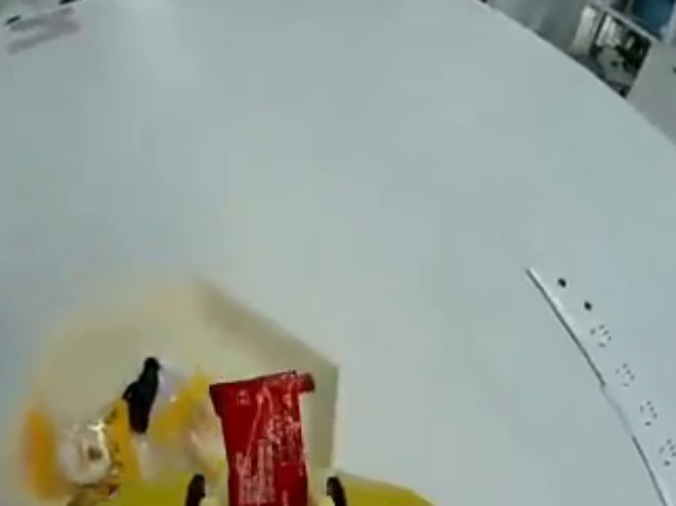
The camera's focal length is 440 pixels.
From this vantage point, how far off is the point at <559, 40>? 257.1 cm
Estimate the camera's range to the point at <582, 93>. 70.5 cm
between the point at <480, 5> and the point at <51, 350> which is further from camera the point at <480, 5>
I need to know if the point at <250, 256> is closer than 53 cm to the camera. yep
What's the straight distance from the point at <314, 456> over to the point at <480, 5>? 112.2 cm
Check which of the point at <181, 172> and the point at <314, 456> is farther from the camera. the point at <181, 172>
